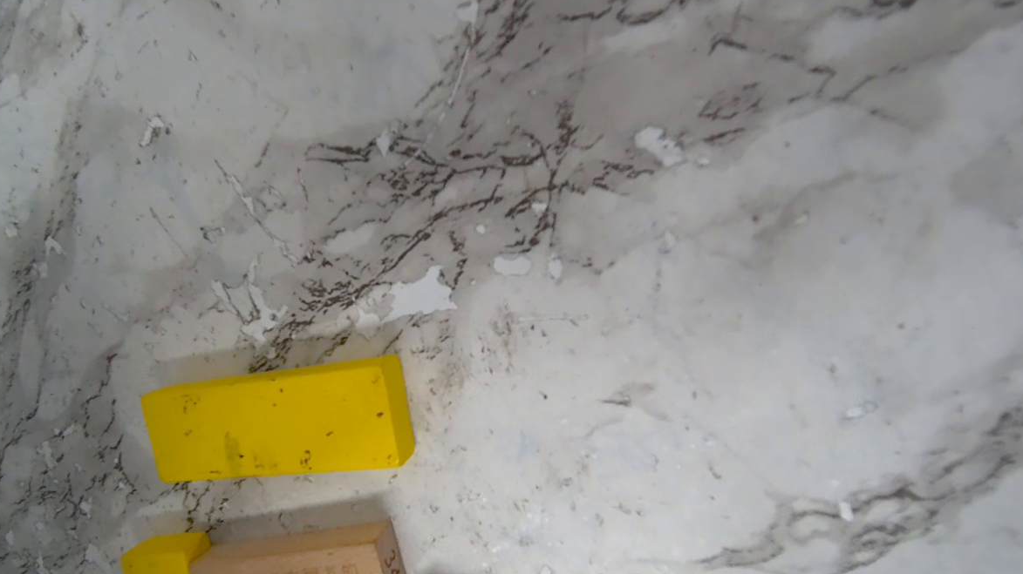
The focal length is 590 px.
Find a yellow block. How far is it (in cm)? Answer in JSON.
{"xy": [321, 418], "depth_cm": 17.8}
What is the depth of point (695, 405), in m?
0.159
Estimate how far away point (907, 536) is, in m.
0.150
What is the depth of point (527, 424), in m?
0.175
